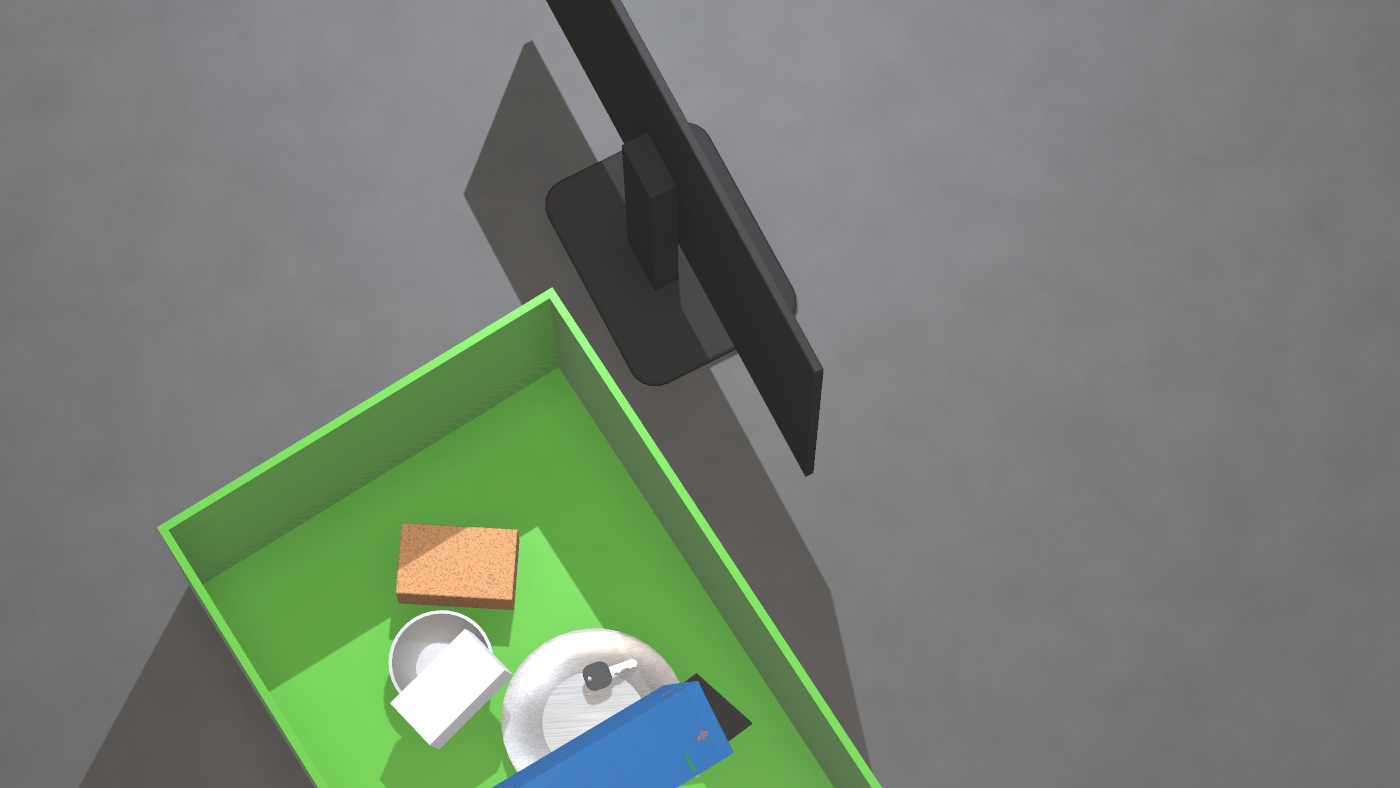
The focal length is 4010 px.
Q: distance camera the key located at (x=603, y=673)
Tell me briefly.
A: 3.60 meters from the camera.
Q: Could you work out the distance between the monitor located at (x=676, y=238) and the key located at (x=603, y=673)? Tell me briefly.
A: My estimate is 0.40 meters.
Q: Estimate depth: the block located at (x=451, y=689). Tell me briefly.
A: About 3.54 meters from the camera.
